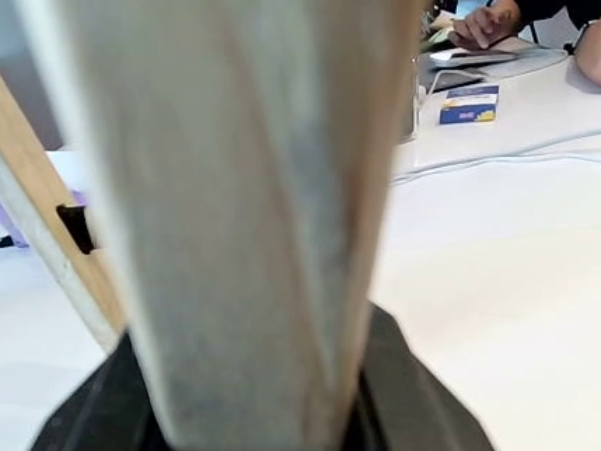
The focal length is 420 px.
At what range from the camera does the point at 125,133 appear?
47 mm

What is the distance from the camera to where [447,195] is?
1.624ft

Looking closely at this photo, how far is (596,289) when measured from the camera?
32.5 centimetres

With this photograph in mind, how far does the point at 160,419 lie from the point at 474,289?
1.075 ft

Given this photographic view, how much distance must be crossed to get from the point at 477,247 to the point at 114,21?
39.4 centimetres

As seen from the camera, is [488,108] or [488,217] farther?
[488,108]

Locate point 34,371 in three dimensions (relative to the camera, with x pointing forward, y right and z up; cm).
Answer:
(32.9, -22.8, -12.4)

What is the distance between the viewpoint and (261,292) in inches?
2.13

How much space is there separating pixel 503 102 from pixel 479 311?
0.522 m

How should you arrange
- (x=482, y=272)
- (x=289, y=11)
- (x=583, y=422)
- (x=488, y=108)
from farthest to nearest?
(x=488, y=108)
(x=482, y=272)
(x=583, y=422)
(x=289, y=11)

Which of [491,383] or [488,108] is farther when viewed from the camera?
[488,108]

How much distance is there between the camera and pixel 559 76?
81.0 cm

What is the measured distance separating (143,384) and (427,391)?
4.2 cm

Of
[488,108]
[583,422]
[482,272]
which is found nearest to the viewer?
[583,422]

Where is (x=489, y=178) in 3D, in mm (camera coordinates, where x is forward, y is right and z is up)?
(516, 208, 49)

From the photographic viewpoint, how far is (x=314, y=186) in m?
0.050

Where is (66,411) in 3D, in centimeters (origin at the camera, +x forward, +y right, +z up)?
(5.4, -3.3, -2.6)

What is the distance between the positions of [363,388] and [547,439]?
221 millimetres

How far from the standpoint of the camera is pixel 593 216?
1.344ft

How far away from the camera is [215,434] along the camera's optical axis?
0.057 m

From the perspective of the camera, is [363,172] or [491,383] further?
[491,383]

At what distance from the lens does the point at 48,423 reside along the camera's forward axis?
53 millimetres
